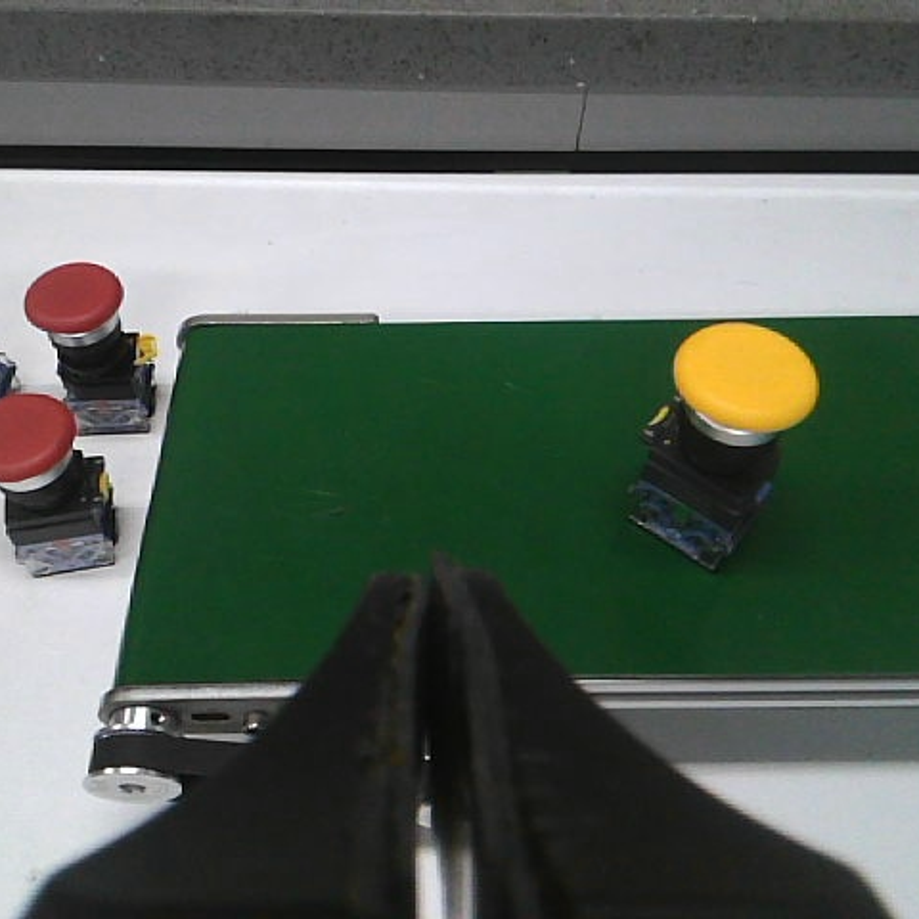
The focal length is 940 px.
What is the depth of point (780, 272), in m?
0.49
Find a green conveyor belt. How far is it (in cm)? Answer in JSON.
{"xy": [334, 454], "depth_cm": 33.3}
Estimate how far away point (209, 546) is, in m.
0.31
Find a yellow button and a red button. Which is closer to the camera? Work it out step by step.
Yellow button: at (747, 378), depth ≈ 25.8 cm
Red button: at (73, 297), depth ≈ 37.1 cm
Compare the depths: 25.8 < 37.1
Answer: yellow button
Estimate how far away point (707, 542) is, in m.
0.30
